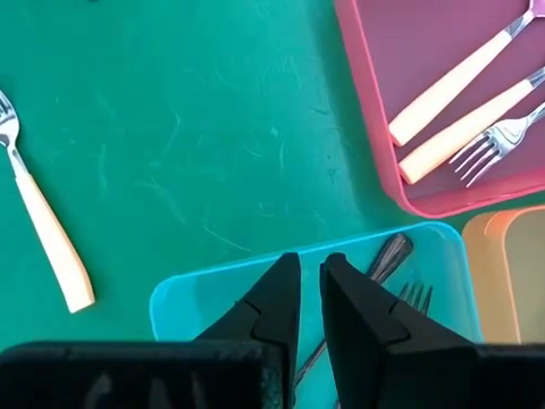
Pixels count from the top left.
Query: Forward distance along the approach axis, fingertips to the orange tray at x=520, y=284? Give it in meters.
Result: 0.136 m.
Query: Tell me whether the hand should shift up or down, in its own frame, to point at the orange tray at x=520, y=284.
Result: Down.
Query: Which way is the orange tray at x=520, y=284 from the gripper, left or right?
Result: Right.
